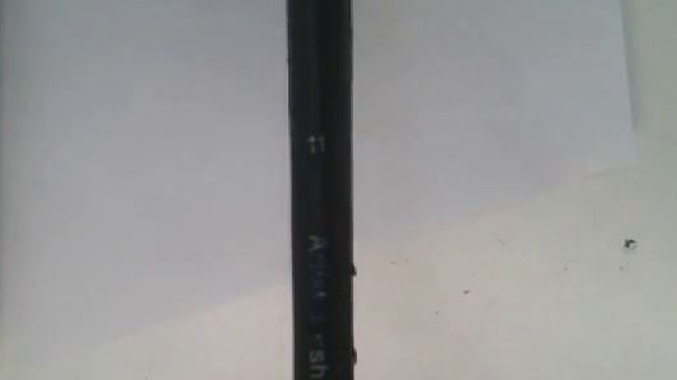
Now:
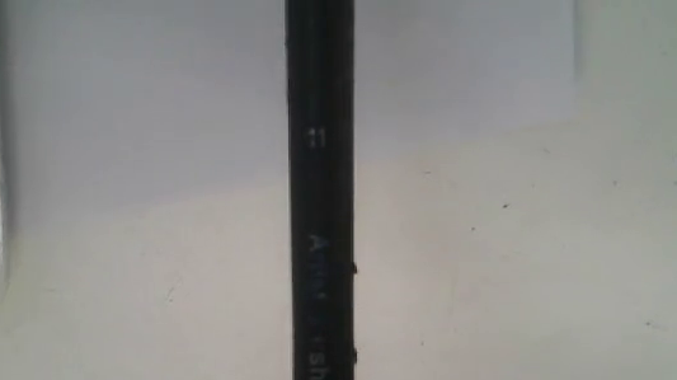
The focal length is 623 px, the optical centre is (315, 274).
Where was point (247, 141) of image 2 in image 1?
[228, 239]
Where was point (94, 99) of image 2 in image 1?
[82, 204]
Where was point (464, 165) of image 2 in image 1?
[430, 257]
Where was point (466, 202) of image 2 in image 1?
[433, 290]
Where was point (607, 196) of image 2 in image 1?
[560, 281]
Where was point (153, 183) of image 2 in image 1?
[137, 279]
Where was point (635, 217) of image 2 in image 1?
[585, 300]
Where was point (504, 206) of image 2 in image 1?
[468, 292]
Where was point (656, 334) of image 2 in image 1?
out of view
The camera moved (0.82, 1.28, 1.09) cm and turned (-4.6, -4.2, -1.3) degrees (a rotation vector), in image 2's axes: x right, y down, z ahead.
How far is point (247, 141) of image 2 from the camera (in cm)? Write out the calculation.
Match in image 1: (228, 239)
Lens distortion: small
Without the rotation = (228, 239) rotated by (4.6, 4.2, 1.3) degrees = (275, 187)
Disparity in y = 187 - 141 = 46 px
Pixels from centre = 187 - 274 = -87 px
Depth = (focal length × move down - pixels from centre × move ahead) / disparity = (623 × 1.28 - (-87) × 1.09) / 46 = (797.44 - (-94.83)) / 46 = 892.27 / 46 = 19.4 cm
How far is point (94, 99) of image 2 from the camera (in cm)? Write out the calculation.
Match in image 1: (82, 204)
Lens distortion: small
Without the rotation = (82, 204) rotated by (4.6, 4.2, 1.3) degrees = (132, 150)
Disparity in y = 150 - 99 = 51 px
Pixels from centre = 150 - 274 = -124 px
Depth = (focal length × move down - pixels from centre × move ahead) / disparity = (623 × 1.28 - (-124) × 1.09) / 51 = (797.44 - (-135.16)) / 51 = 932.6 / 51 = 18.3 cm
